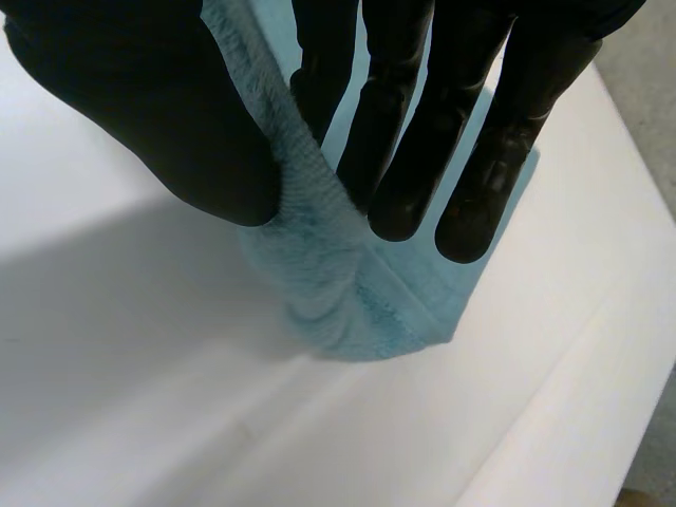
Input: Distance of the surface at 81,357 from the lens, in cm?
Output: 18.6 centimetres
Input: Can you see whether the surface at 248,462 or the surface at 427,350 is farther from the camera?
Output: the surface at 427,350
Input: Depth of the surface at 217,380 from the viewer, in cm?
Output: 21.4 centimetres
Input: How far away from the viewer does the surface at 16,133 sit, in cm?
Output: 18.7 centimetres
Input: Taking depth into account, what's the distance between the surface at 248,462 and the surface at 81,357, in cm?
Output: 9.8 centimetres
